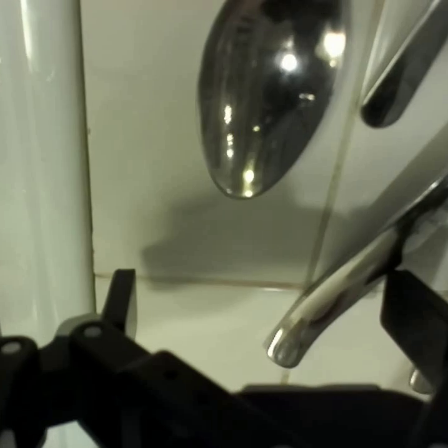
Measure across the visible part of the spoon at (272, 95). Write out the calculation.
Physical size ≈ 3.4 cm
Edge pixels: (198, 82), (327, 105)
Apparent size = √((327 - 198)² + (105 - 82)²) = 131 px
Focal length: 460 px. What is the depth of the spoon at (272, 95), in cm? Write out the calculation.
Distance = focal length × physical size / apparent size = 460 × 3.4 / 131 = 11.9 cm
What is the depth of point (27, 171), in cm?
15.2
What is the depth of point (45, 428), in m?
0.113
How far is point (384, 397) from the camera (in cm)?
9.4
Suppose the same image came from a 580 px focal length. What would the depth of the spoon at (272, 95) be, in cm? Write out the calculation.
Distance = focal length × physical size / apparent size = 580 × 3.4 / 131 = 15.1 cm
